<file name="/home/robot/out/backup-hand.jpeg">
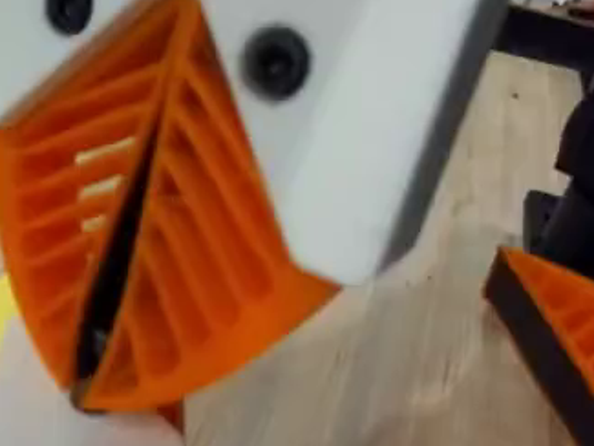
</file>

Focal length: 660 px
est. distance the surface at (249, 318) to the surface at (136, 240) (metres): 0.034
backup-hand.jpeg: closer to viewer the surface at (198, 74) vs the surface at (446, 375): surface at (198, 74)
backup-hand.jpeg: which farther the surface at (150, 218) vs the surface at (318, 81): surface at (150, 218)
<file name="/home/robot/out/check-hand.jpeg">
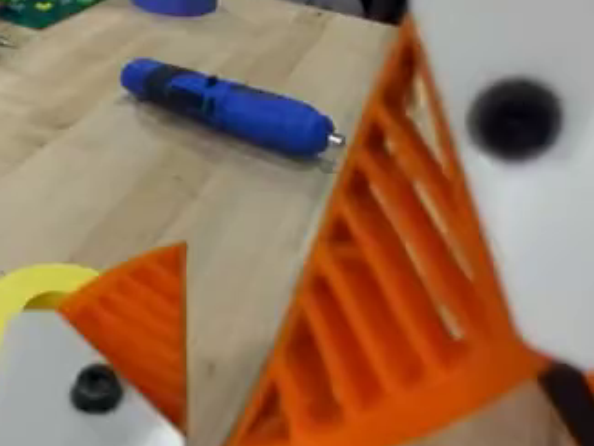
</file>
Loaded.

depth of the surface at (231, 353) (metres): 0.385
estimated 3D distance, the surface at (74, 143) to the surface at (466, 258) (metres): 0.478
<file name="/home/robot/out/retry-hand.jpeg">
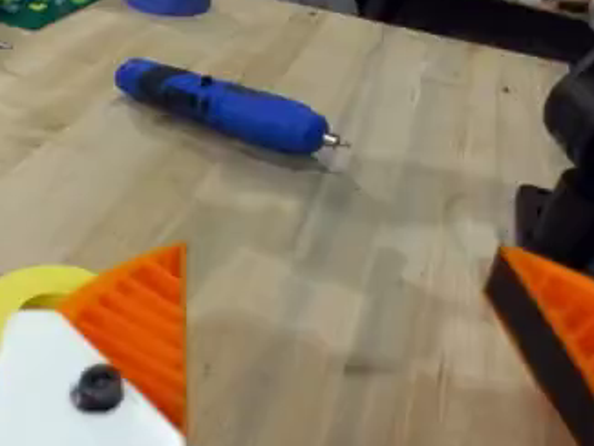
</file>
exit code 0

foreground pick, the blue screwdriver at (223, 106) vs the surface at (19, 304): surface at (19, 304)
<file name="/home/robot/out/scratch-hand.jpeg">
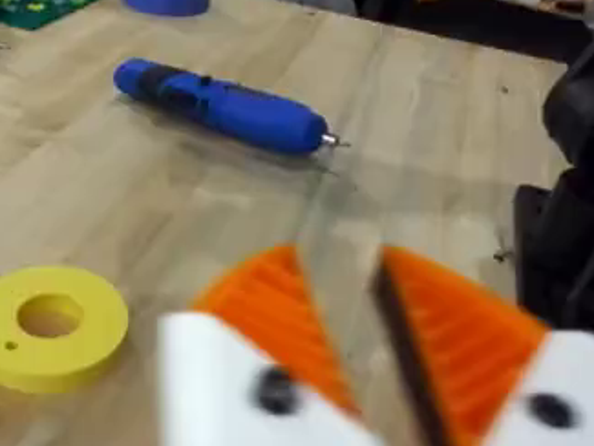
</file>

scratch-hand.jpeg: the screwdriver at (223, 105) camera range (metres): 0.580
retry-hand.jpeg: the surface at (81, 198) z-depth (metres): 0.480
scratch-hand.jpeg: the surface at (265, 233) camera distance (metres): 0.495
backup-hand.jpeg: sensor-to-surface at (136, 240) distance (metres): 0.142
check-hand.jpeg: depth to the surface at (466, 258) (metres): 0.121
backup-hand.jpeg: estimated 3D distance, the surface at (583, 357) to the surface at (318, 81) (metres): 0.139
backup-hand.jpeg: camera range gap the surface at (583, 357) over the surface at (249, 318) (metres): 0.080
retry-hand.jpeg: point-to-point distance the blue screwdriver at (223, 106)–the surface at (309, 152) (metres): 0.084
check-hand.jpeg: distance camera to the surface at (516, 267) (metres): 0.113
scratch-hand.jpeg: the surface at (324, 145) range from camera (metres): 0.627
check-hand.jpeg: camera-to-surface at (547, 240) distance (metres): 0.110
